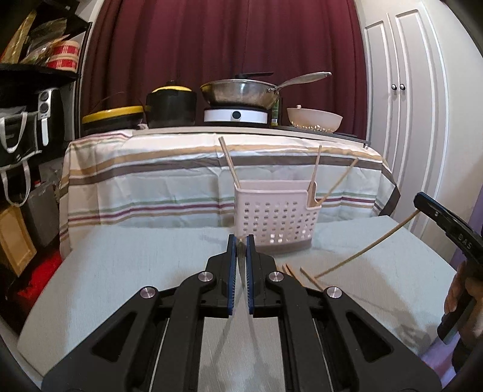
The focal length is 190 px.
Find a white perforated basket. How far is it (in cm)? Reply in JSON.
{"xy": [272, 210], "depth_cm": 34.7}
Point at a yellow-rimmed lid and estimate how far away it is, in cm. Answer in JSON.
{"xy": [109, 113], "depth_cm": 51.0}
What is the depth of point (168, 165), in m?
0.50
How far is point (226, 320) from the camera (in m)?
0.23
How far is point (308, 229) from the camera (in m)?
0.39
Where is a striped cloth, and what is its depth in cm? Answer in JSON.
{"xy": [119, 177], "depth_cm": 48.7}
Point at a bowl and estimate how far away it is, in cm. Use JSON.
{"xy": [305, 118], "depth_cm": 60.7}
